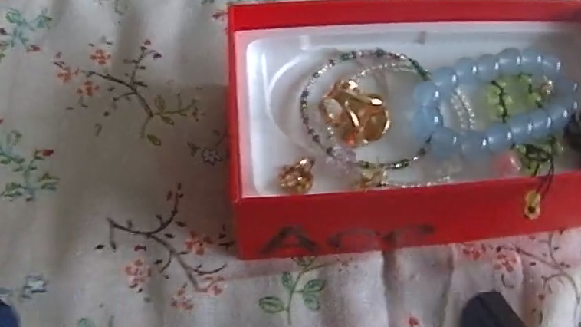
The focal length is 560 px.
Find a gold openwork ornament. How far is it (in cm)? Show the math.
Location: (356, 116)
Edge pixels: (324, 95), (383, 135)
Size in pixels = sqrt((383 - 324)^2 + (135 - 95)^2) = 71 px
Physical size: about 2.9 cm
Distance = focal length * physical size / size in pixels = 560 * 2.9 / 71 = 22.9 cm
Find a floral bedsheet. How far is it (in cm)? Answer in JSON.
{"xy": [57, 91], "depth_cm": 27.4}
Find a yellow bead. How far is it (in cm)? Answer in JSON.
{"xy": [533, 204], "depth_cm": 18.5}
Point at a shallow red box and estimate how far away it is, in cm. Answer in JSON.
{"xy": [441, 213], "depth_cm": 20.0}
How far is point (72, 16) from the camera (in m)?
0.304
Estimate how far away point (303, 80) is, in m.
0.240
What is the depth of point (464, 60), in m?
0.228
